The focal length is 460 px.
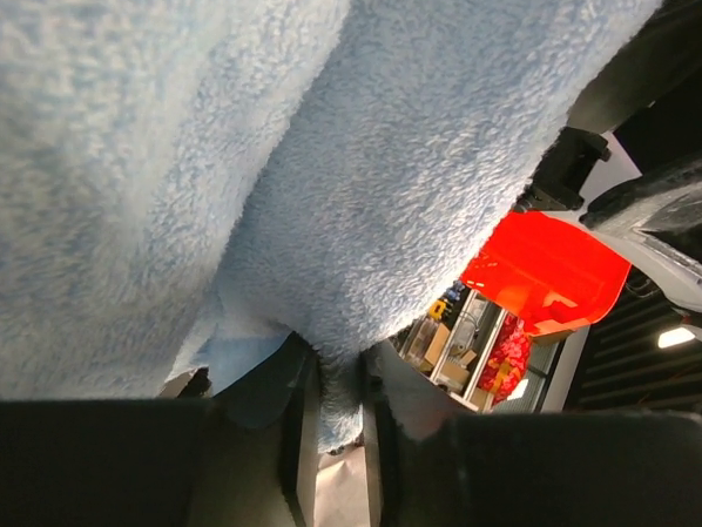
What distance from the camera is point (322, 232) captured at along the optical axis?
113 mm

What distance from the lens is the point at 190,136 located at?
0.083 m

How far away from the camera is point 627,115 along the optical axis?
150 mm

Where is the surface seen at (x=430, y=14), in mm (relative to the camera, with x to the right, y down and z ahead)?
(15, -49, 89)

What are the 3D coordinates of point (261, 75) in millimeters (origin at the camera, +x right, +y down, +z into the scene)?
(-17, -36, 86)

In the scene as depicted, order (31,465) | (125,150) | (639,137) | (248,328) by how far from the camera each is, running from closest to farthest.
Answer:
(31,465), (125,150), (248,328), (639,137)

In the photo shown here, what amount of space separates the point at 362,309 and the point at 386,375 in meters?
0.033

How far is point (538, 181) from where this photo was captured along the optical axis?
1.231 ft

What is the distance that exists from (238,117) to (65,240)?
1.51 inches

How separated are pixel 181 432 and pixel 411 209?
8.5 centimetres

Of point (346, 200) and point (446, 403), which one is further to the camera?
point (346, 200)

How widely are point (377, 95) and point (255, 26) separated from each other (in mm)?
31

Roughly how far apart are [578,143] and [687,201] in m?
0.307

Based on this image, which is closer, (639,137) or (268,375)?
(268,375)

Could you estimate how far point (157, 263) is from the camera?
0.309 ft

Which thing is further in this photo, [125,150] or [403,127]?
[403,127]

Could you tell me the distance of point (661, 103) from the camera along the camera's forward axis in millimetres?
155

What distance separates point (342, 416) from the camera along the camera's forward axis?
0.454 ft

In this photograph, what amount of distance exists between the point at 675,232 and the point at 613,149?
29.8 centimetres

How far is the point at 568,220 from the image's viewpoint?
415 millimetres

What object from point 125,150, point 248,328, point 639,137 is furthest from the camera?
point 639,137

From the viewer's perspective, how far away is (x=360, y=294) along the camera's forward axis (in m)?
0.121

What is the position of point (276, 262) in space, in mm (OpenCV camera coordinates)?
(-19, 0, 118)
